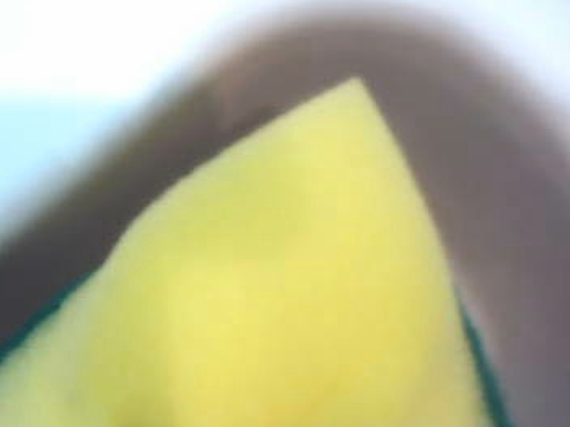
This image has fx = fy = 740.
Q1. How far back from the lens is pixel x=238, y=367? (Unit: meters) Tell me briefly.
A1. The image puts pixel x=238, y=367 at a depth of 0.114 m.

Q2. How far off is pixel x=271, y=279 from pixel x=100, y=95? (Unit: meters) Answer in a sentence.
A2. The segment joining pixel x=100, y=95 and pixel x=271, y=279 has a length of 0.062 m.

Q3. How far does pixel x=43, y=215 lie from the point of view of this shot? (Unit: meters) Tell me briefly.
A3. The depth of pixel x=43, y=215 is 0.152 m.

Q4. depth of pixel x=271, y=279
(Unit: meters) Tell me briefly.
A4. Pixel x=271, y=279 is at a depth of 0.120 m.

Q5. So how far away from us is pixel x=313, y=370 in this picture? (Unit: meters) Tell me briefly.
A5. Along the camera's viewing axis, pixel x=313, y=370 is 0.120 m out.

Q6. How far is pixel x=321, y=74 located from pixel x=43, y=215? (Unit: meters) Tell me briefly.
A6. Pixel x=321, y=74 and pixel x=43, y=215 sit about 0.066 m from each other.

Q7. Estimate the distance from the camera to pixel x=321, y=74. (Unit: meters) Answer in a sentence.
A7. From where the picture was taken, pixel x=321, y=74 is about 0.161 m away.

